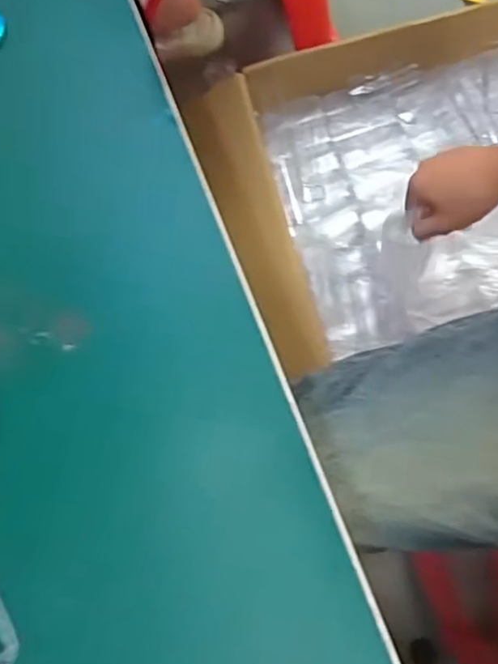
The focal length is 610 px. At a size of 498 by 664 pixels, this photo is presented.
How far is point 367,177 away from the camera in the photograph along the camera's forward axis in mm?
785

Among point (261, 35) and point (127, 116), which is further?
point (261, 35)

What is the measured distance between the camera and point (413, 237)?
0.595 m

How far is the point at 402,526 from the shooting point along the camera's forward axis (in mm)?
410

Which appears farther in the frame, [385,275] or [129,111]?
[385,275]

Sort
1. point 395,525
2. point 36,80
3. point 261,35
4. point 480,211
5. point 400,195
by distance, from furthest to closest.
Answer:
1. point 261,35
2. point 400,195
3. point 480,211
4. point 395,525
5. point 36,80

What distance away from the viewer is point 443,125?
797mm

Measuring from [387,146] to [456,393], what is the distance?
503 mm

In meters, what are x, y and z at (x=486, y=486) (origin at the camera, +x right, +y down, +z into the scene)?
(0.155, 0.101, 0.390)

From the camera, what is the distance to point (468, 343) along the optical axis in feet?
1.368

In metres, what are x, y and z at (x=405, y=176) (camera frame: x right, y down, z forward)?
(0.205, -0.203, 0.771)

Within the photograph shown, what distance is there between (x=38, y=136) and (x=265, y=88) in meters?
0.513

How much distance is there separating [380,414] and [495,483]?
0.086 meters

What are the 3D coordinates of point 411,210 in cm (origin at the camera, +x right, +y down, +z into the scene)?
(16.0, -12.0, 57.9)

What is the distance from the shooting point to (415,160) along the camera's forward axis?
31.02 inches

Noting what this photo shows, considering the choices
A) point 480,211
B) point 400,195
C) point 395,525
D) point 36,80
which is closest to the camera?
point 36,80

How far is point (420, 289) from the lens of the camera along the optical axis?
748 mm

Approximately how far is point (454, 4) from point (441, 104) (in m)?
0.519

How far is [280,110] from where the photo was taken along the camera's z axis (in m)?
0.816

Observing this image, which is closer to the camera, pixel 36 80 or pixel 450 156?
pixel 36 80

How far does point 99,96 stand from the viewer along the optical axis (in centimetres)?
33.9

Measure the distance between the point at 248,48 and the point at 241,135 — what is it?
48.0 cm

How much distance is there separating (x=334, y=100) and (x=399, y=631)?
750mm
